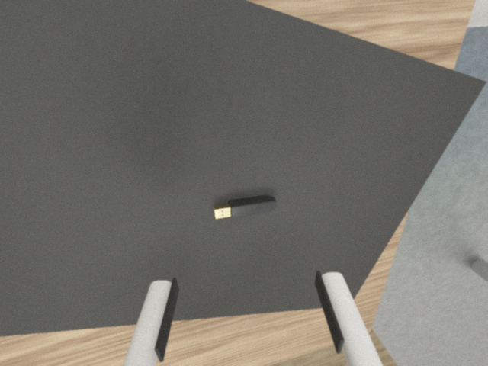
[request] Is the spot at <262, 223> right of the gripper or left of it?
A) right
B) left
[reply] A)
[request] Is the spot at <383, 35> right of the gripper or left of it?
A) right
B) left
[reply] A)
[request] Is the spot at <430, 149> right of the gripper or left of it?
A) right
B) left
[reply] A)
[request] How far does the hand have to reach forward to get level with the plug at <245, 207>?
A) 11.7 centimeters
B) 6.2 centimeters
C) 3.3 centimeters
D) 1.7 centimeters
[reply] B)
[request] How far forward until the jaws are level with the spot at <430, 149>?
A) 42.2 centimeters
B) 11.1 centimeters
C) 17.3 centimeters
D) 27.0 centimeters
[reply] B)
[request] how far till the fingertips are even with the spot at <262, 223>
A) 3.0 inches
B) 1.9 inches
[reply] A)
